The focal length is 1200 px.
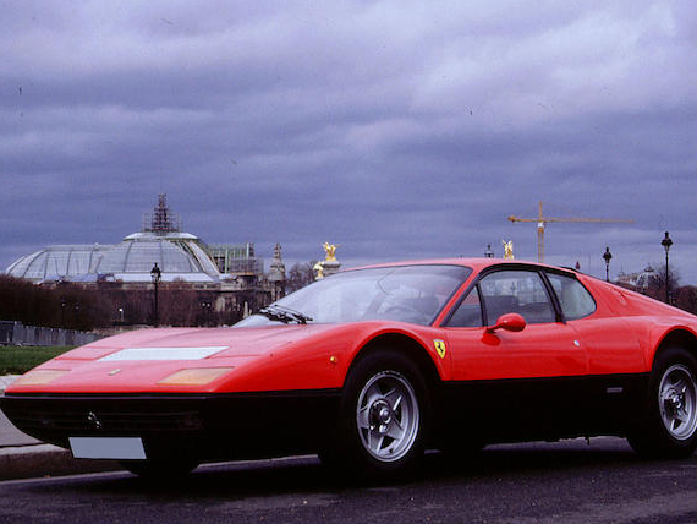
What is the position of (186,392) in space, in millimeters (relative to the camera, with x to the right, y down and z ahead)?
(-780, 627, 5806)

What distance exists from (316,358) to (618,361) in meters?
2.50

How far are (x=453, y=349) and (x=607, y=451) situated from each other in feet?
8.41

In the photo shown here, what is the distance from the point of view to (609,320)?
791 cm

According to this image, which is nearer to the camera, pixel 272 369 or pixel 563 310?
pixel 272 369

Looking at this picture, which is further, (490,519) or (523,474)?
(523,474)

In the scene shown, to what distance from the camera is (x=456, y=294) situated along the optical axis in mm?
7126

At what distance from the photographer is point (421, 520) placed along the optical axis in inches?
203

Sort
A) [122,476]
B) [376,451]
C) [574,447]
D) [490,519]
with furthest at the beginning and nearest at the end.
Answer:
[574,447] → [122,476] → [376,451] → [490,519]

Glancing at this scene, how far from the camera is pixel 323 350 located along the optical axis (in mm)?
6139

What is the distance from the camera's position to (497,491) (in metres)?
6.16

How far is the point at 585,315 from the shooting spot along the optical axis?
7.85 m

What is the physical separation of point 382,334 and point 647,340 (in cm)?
236

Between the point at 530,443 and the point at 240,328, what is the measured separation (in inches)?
139

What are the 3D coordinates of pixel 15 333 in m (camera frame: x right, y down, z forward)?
(-14.57, 3.13, 52.80)

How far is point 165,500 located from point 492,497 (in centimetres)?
161

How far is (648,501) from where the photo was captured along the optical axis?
581 centimetres

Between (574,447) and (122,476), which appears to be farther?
(574,447)

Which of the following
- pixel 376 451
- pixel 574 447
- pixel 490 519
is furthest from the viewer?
pixel 574 447

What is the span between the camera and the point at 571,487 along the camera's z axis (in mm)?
6345

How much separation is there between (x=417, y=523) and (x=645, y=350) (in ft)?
10.8

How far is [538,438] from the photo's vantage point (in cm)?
730

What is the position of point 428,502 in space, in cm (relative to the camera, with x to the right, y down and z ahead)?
(38, 114, 572)
